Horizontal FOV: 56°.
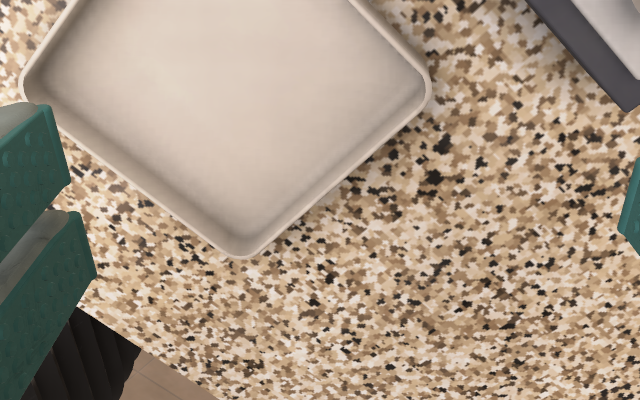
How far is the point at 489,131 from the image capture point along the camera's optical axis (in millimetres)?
315

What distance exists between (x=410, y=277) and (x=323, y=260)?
0.054 metres

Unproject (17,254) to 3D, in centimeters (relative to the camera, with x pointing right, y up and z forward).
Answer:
(-6.1, -1.1, 12.1)

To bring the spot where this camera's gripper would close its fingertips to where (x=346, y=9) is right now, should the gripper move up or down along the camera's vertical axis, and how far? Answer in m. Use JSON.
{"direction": "up", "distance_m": 0.089}

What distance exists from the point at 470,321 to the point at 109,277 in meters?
0.232

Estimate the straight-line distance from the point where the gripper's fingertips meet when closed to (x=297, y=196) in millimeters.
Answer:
203

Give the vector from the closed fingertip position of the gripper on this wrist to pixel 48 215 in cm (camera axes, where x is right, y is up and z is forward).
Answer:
(-6.6, -0.5, 0.0)

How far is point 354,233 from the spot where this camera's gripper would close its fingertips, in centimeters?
22.3

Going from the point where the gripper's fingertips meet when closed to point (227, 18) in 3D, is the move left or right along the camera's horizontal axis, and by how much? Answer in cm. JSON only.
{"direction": "left", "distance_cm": 5.0}

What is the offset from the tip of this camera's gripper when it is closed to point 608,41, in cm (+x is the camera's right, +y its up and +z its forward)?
(10.4, 5.9, 9.6)

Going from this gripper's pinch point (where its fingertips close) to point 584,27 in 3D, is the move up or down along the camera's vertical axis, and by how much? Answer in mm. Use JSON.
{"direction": "up", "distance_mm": 65}

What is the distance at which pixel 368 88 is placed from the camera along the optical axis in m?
0.304

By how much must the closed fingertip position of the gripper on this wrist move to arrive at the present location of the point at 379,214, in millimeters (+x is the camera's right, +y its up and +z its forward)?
(29, -10, 213)

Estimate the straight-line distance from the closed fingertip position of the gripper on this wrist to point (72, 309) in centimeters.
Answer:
6.6

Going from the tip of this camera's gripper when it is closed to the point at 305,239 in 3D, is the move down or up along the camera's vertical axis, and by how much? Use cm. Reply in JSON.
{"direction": "down", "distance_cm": 2.5}

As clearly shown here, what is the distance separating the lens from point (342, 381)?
41.9 cm

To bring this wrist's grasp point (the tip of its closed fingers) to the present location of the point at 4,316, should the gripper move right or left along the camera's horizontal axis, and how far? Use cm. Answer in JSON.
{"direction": "left", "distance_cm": 6.2}

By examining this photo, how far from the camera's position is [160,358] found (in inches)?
16.52

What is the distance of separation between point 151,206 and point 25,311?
243 millimetres

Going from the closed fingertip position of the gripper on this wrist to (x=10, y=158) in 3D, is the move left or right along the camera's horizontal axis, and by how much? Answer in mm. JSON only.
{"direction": "left", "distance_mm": 61}
